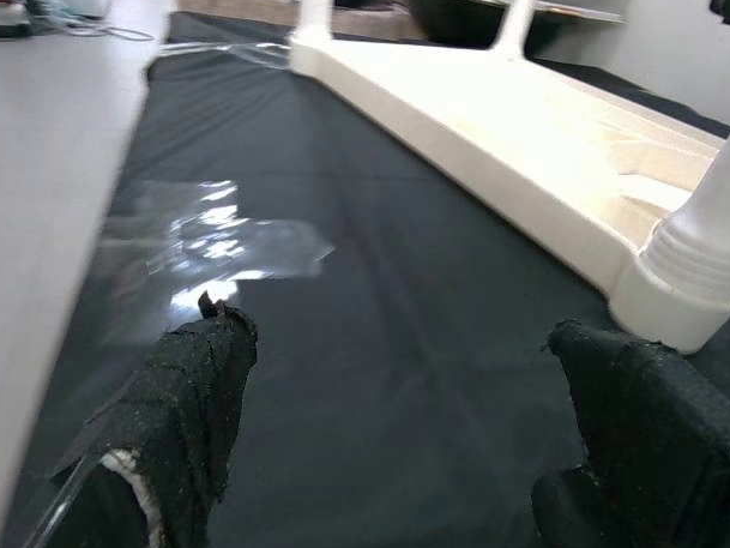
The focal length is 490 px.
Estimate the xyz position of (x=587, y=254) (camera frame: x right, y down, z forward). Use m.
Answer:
(0.149, -0.012, 0.320)

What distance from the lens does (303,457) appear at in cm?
18.1

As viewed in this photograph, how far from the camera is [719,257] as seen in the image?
24.0cm

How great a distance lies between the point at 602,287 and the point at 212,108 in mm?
372

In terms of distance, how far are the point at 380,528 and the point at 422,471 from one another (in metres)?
0.03

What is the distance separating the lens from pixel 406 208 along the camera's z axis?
14.33 inches

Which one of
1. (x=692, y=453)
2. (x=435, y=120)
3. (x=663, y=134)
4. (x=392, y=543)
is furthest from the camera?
(x=663, y=134)

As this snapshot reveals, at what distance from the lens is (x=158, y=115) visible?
430 millimetres

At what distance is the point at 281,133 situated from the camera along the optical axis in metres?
0.44

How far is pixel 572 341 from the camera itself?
0.10 m

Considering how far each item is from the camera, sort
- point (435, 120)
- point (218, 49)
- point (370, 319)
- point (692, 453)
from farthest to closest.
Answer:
1. point (218, 49)
2. point (435, 120)
3. point (370, 319)
4. point (692, 453)

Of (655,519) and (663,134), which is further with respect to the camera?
(663,134)

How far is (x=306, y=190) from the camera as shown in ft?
1.18

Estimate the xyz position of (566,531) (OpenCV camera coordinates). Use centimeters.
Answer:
(3.4, 4.4, 8.2)

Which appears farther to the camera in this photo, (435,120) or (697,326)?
(435,120)

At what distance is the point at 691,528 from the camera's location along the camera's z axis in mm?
64

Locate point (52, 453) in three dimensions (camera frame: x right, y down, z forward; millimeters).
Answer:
(-107, 62, 168)

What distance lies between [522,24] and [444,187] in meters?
0.45

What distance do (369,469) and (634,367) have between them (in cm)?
12.5

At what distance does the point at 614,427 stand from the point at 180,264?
232 millimetres

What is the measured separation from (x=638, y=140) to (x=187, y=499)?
0.55 m

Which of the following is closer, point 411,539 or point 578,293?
point 411,539

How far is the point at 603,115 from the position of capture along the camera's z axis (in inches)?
22.46
